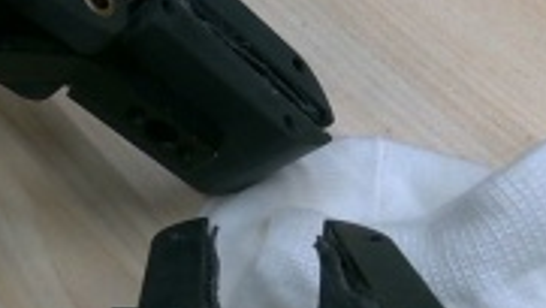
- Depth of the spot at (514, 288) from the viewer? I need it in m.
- 0.105 meters
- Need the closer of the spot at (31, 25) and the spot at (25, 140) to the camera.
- the spot at (31, 25)
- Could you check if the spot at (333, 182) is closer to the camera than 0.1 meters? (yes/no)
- no
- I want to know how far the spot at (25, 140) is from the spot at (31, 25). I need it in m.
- 0.059 meters
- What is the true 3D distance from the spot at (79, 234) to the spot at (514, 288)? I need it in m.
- 0.081 meters
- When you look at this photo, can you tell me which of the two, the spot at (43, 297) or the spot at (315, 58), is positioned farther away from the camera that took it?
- the spot at (315, 58)
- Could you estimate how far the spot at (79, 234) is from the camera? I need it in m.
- 0.129 meters
